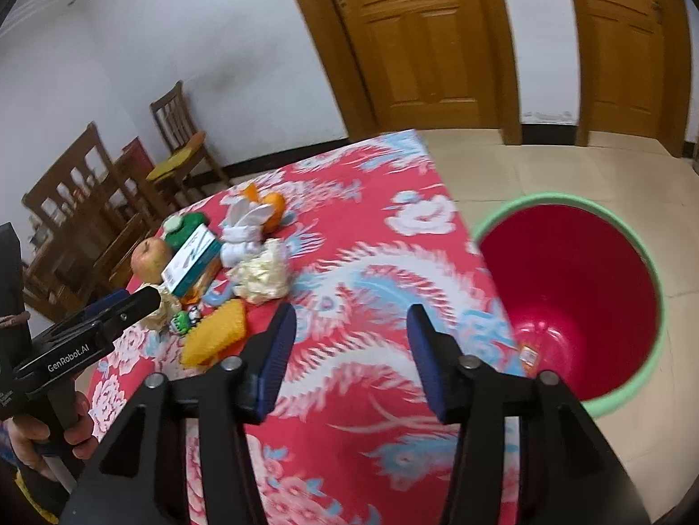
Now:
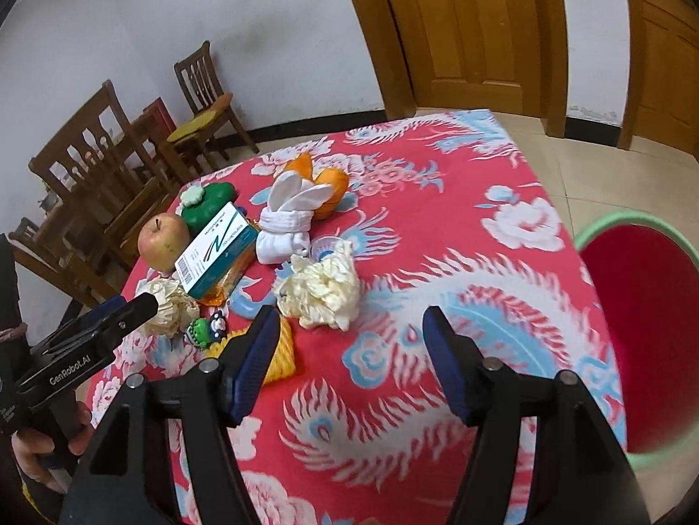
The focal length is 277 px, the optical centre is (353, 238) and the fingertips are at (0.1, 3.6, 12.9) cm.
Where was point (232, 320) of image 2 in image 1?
[205, 310]
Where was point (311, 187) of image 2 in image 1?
[257, 207]
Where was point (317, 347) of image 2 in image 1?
[262, 319]
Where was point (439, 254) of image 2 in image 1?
[351, 246]
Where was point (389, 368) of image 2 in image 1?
[310, 328]
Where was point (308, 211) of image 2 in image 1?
[258, 225]
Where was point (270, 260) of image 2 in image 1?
[231, 263]
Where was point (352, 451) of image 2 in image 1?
[285, 390]
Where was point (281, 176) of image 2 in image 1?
[235, 201]
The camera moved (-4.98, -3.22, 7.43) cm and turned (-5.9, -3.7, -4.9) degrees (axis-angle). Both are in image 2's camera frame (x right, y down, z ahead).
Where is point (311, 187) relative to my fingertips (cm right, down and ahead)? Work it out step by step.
Same point in image 1: (257, 207)
Lens distortion: too large to triangulate
Depth by eye ≈ 22.5 cm
Right of the camera = (x - centre x) * depth / focal length = (311 - 353) * 22.5 / 277 = -3.4 cm
Down from the camera = (y - centre y) * depth / focal length = (187 - 238) * 22.5 / 277 = -4.1 cm
Offset = (right, down, depth) - fingertips = (-3.4, -4.1, 22.5) - (0.1, 3.6, 12.9) = (-3.5, -7.7, 9.6) cm
Between the fingers? no
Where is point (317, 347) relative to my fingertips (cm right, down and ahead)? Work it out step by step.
Same point in image 1: (262, 319)
Lens distortion: small
Corrected for the turn = (262, 319) rotated by (5.9, 3.7, 4.9) degrees = (278, 281)
Parallax in y = 281 - 347 = -66 px
Pixels from centre = 281 - 238 = 43 px
Depth = (focal length * move down - pixels from centre * move ahead) / parallax = (277 * (-3.22) - 43 * 7.43) / (-66) = (-891.94 - 319.49) / (-66) = -1211.43 / (-66) = 18.4 cm
Right of the camera ≈ -2.6 cm
Down from the camera ≈ 7.7 cm
Offset = (right, down, depth) - fingertips = (-2.6, 7.7, 18.4) - (0.1, 3.6, 12.9) = (-2.7, 4.1, 5.5) cm
Between the fingers? no
